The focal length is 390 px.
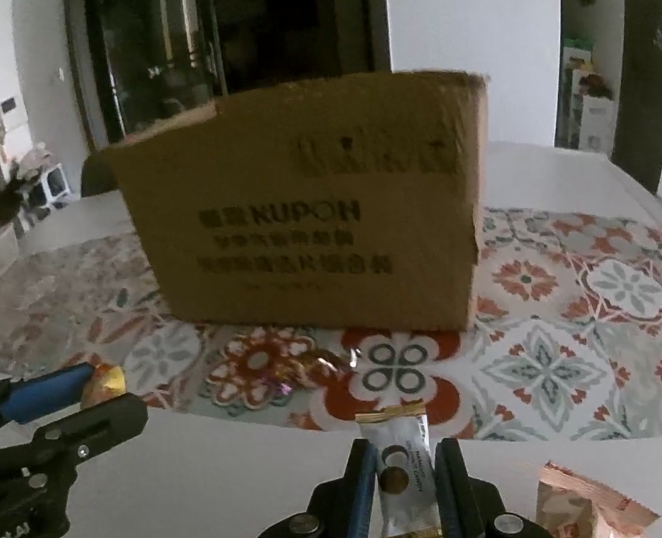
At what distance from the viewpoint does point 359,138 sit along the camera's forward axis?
18.0cm

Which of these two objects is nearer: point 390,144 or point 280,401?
point 390,144

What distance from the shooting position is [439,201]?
18.6cm

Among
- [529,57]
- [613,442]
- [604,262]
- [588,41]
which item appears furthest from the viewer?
[588,41]

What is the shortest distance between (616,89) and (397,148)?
143.06 inches

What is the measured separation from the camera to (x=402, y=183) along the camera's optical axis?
18.7cm

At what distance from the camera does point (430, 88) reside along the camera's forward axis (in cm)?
15.8

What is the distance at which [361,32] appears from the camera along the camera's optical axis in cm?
132.3

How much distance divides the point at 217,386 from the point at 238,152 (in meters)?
0.14

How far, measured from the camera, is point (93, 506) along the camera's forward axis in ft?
0.56

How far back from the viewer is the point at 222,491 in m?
0.17

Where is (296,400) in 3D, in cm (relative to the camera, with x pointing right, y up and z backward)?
(-2.1, -7.4, -21.4)

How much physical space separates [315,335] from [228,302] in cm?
6.8

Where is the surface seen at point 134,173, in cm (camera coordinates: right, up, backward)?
(-13.0, 6.7, -22.8)

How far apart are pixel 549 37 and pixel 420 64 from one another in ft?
1.55

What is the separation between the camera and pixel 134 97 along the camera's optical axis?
1.67 meters

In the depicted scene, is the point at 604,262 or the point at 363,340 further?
the point at 604,262

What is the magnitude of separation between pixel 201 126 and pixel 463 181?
14.1 centimetres

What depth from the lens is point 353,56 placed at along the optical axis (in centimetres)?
141.2

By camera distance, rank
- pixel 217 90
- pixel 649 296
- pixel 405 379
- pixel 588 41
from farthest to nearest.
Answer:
1. pixel 588 41
2. pixel 217 90
3. pixel 649 296
4. pixel 405 379

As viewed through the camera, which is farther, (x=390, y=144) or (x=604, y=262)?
(x=604, y=262)

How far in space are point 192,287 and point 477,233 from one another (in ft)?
0.65

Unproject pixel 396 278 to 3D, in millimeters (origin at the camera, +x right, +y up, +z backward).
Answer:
(37, -5, -220)
